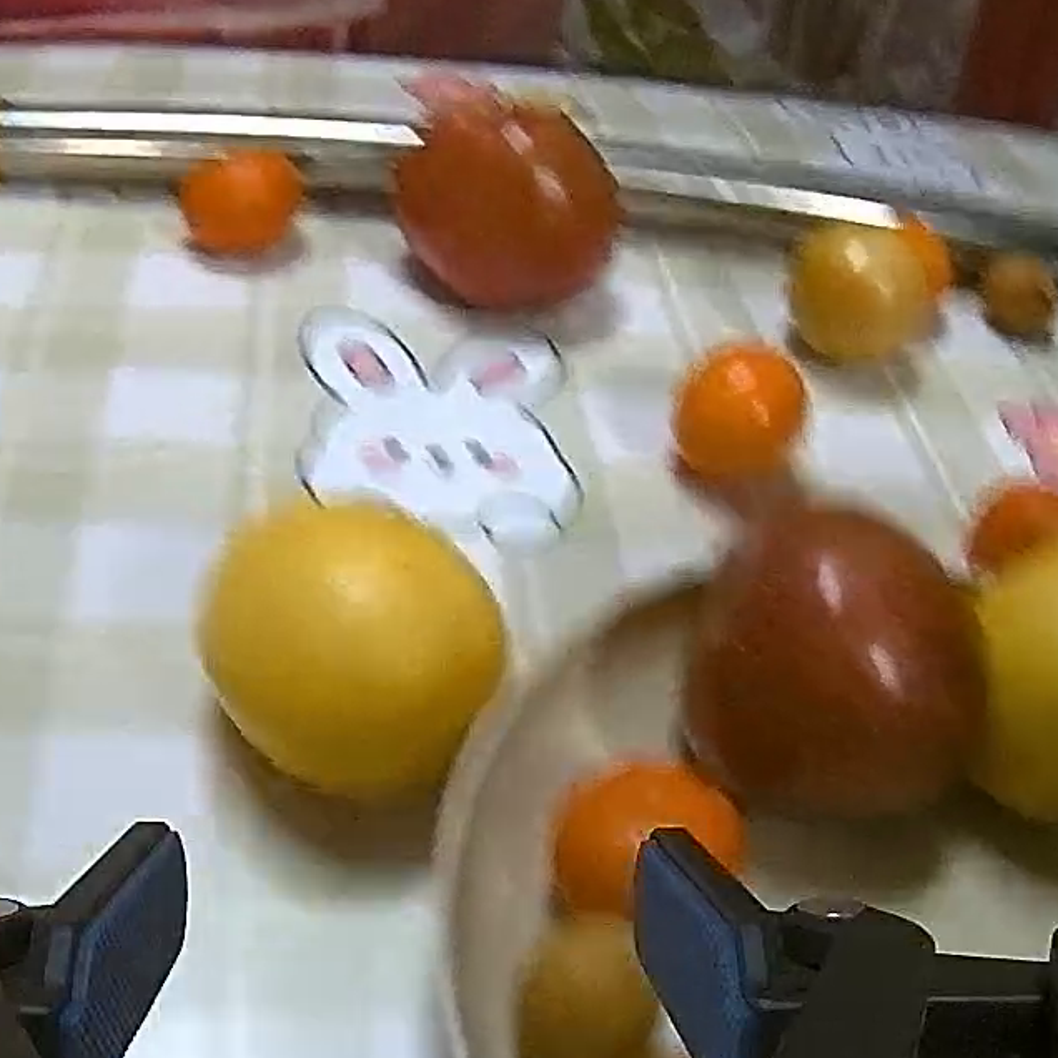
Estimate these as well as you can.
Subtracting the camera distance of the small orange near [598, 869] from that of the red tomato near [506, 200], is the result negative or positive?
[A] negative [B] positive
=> B
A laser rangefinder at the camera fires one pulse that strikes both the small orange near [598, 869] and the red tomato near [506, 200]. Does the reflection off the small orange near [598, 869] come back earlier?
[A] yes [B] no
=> A
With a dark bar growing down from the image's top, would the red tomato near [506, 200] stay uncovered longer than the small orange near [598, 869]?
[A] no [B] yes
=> A
